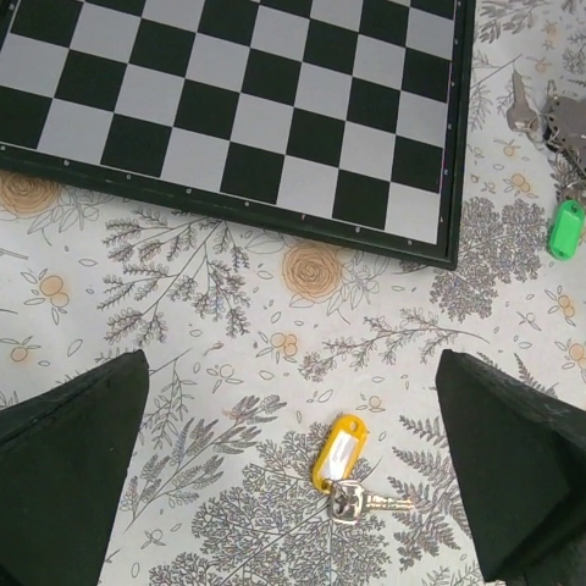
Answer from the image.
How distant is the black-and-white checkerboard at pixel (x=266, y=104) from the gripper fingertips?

0.237 m from the fingertips.

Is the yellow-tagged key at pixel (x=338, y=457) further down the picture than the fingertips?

Yes.

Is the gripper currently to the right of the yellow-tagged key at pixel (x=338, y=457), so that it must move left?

no

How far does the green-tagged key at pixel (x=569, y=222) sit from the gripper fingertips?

Around 0.322 m to the green-tagged key at pixel (x=569, y=222).

